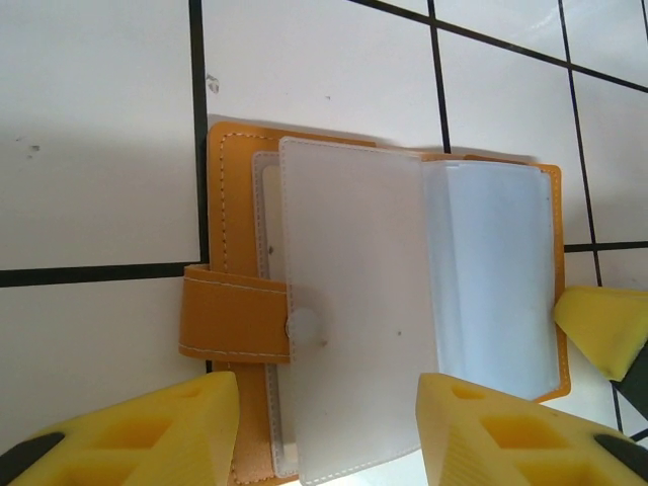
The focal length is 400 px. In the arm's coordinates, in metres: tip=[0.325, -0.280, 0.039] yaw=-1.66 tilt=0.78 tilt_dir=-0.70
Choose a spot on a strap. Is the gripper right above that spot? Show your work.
Strap: at (235, 314)
Going straight down, the gripper lands at: (288, 377)
Gap right in the picture ≈ -0.018 m
Gap up in the picture ≈ 0.017 m
Picture right, in the arm's axes = (cos(yaw), sin(yaw)) = (cos(-1.66), sin(-1.66)) = (-0.089, -0.996)
Picture up, in the arm's axes = (-sin(yaw), cos(yaw)) = (0.996, -0.089)
Move = gap right × picture right + gap up × picture up = -0.018 × (-0.089, -0.996) + 0.017 × (0.996, -0.089) = (0.019, 0.016) m
Target = tip + move = (0.325, -0.280) + (0.019, 0.016) = (0.344, -0.264) m
Length of the move = √(0.019² + 0.016²) = 0.025 m
Lined up (within 0.02 m)? 0.025 ≥ 0.02, so no
